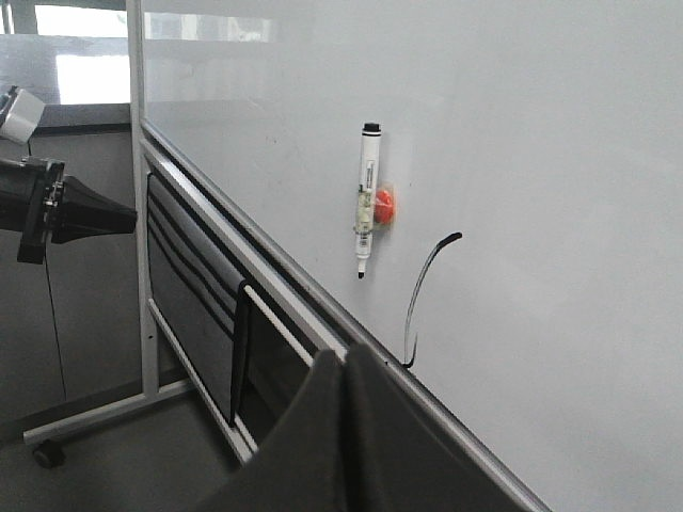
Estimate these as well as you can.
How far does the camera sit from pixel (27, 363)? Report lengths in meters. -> I'd say 1.130 meters.
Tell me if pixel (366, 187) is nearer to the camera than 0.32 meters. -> no
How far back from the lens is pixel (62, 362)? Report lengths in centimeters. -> Its depth is about 117.9 centimeters.
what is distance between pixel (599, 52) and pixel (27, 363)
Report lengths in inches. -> roughly 48.5 inches
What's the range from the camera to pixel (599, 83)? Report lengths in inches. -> Pixel (599, 83) sits about 11.2 inches away.
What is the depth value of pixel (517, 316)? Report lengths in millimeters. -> I'd estimate 356 millimeters.
